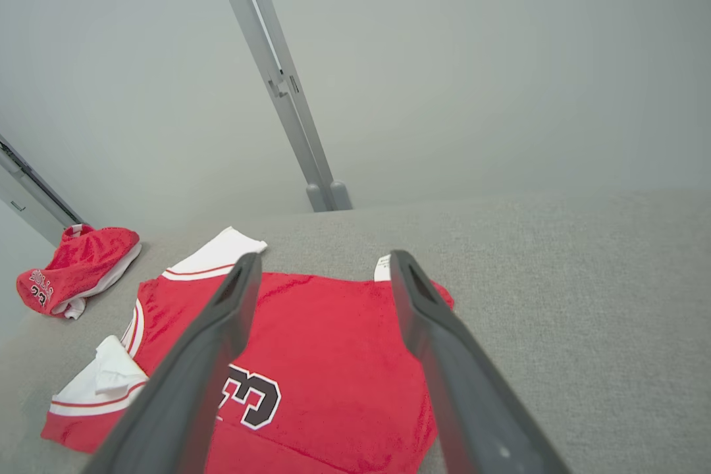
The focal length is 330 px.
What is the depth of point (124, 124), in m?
0.884
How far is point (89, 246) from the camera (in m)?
0.560
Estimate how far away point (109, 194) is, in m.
1.116
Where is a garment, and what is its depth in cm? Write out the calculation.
Location: (95, 254)
Edges: (35, 310), (118, 228)
Apparent size = sqrt((118 - 35)^2 + (310 - 228)^2) = 117 px
Real size ≈ 19.6 cm
Depth = focal length * real size / apparent size = 330 * 19.6 / 117 = 55.3 cm
